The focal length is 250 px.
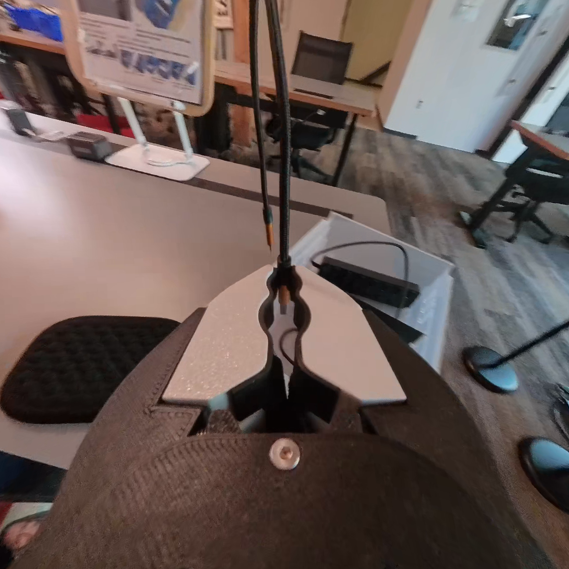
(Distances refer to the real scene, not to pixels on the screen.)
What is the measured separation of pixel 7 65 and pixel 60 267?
2941mm

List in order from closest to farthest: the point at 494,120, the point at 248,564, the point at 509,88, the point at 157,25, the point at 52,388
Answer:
the point at 248,564, the point at 52,388, the point at 157,25, the point at 509,88, the point at 494,120

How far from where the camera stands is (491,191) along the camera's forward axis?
2.91 meters

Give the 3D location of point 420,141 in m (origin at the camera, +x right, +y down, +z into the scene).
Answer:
(2.241, -2.362, 4.046)

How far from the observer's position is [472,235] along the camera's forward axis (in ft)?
6.98

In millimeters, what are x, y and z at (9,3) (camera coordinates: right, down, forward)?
(-2081, -2123, 1865)

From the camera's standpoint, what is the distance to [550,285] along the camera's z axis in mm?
1782

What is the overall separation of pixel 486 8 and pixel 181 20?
4631mm

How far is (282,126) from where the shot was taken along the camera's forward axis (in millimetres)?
113

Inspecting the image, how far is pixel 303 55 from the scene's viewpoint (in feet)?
6.53

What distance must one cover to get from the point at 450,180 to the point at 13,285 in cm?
378.0

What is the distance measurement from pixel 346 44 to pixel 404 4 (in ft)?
13.21

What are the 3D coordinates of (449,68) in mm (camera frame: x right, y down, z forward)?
(2284, -2989, 3399)

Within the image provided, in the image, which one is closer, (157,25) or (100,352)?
(100,352)

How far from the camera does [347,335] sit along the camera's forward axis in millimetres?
84

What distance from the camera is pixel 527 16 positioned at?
2.96m

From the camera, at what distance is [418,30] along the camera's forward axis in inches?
131.01

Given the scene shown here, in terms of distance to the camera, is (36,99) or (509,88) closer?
(36,99)

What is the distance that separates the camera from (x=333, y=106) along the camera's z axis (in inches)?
57.96

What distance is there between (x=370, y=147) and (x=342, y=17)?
324.3cm

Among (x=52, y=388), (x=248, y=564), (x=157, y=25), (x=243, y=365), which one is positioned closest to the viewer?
(x=248, y=564)

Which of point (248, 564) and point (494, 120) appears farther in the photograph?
point (494, 120)

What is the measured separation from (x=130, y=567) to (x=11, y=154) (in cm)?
92.7
